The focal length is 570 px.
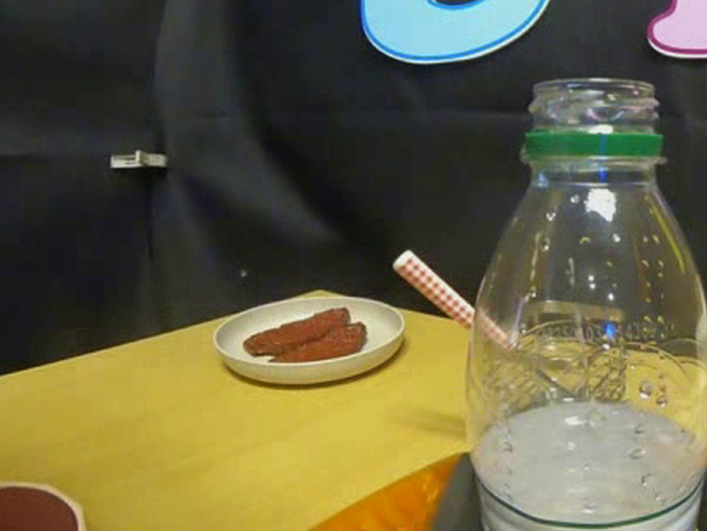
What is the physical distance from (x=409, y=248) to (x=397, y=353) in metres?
0.233

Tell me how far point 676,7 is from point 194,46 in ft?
2.859

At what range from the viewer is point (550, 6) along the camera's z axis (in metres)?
0.543

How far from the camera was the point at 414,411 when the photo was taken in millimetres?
448

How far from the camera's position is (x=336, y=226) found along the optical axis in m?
0.872

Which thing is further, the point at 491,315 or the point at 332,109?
the point at 332,109

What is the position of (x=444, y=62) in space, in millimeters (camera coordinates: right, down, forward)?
(97, -284, 659)

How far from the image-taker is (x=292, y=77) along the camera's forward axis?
0.867 metres

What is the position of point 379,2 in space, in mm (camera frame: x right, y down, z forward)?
(7, -402, 713)

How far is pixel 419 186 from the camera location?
729 millimetres

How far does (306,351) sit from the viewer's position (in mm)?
568

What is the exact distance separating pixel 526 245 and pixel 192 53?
3.519ft

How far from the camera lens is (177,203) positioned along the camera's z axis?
107.8 cm

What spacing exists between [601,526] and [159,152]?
1.117 m

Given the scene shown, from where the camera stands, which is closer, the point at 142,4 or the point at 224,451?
the point at 224,451

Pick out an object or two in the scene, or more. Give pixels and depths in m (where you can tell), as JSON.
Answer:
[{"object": "clear plastic bottle", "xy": [592, 379]}, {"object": "wooden table", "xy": [194, 448], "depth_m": 0.421}, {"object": "red-and-white checked straw", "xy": [433, 287]}]

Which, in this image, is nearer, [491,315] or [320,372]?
[491,315]

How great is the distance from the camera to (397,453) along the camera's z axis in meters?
0.386
